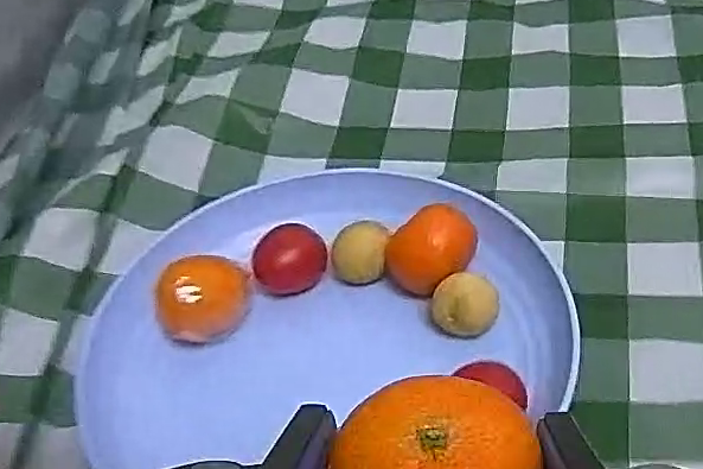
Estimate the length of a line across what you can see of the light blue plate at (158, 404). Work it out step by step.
Actual size ≈ 19.7 cm
Edges: (79, 360), (560, 270)
Apparent size = √((560 - 79)² + (360 - 270)²) = 489 px
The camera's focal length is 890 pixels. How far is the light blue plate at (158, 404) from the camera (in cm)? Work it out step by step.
Distance from the camera = focal length × actual size / apparent size = 890 × 19.7 / 489 = 35.9 cm
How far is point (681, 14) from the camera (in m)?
0.505
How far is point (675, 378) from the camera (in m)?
0.332
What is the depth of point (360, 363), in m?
0.351
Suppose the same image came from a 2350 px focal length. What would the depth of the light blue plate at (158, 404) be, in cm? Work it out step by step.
Distance from the camera = focal length × actual size / apparent size = 2350 × 19.7 / 489 = 94.7 cm
